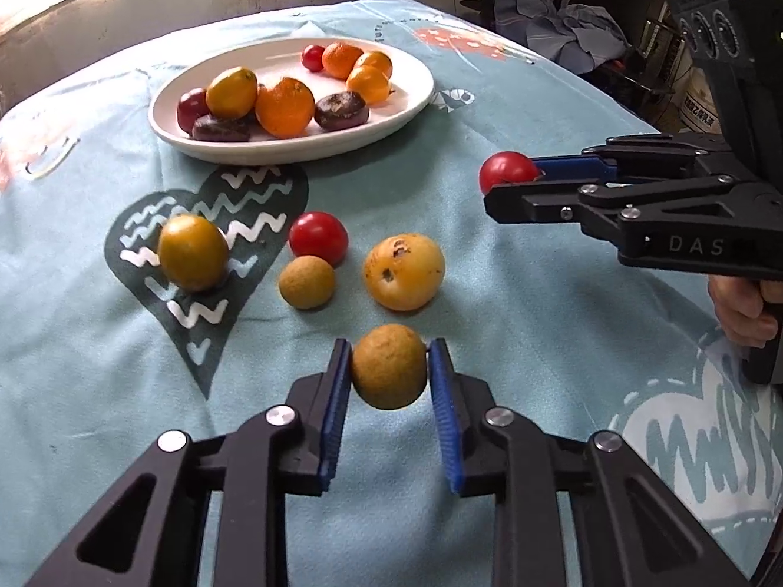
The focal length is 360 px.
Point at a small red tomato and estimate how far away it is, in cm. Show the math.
Pixel: (317, 234)
Endpoints: (290, 229), (347, 243)
Size in the image = √((347 - 290)² + (243 - 229)²) = 59 px
True size ≈ 3.1 cm
Distance from the camera = focal length × true size / size in the image = 360 × 3.1 / 59 = 18.9 cm
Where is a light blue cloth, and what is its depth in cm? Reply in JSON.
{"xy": [654, 372], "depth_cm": 15.4}
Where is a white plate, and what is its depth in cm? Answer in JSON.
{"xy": [275, 59], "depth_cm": 35.3}
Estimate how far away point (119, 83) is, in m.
0.322
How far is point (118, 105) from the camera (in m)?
0.288
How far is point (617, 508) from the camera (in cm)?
4.2
